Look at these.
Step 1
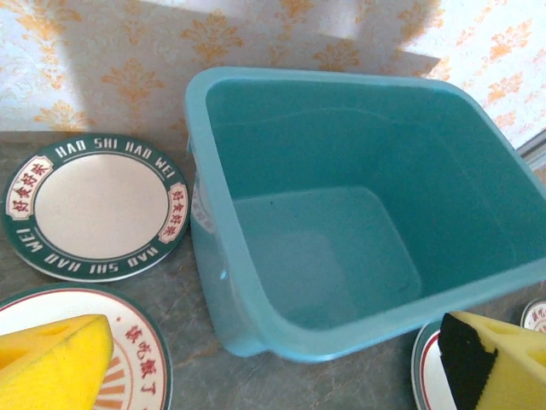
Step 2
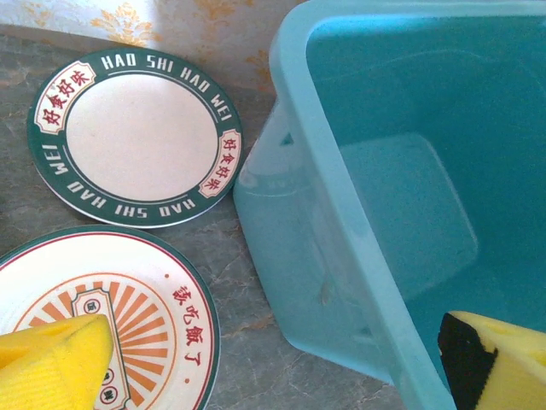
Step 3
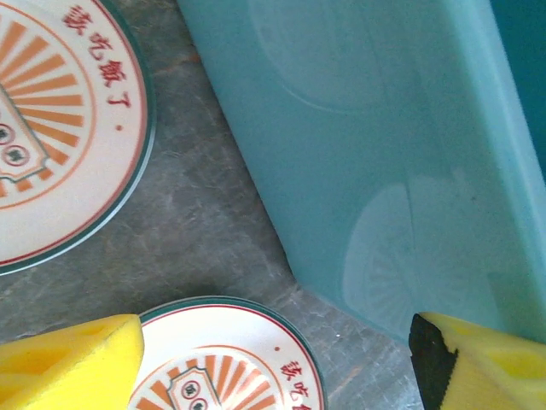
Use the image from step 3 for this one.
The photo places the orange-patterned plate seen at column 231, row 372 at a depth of 22.1 centimeters.
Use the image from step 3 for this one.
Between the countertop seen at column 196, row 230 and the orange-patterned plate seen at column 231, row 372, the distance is 9.6 centimeters.
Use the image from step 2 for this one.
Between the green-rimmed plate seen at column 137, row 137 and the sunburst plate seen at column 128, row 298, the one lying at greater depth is the green-rimmed plate.
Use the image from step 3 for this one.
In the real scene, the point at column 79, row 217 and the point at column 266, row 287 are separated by 12.8 centimeters, point to point.
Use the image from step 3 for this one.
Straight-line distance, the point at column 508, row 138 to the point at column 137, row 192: 19.0 centimeters.
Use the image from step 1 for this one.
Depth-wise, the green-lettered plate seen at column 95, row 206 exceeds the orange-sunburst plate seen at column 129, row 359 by 6.4 centimeters.
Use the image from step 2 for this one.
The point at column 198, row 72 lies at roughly 34.0 centimeters from the camera.
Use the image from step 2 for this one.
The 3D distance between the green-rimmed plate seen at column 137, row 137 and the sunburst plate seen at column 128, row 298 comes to 14.5 centimeters.
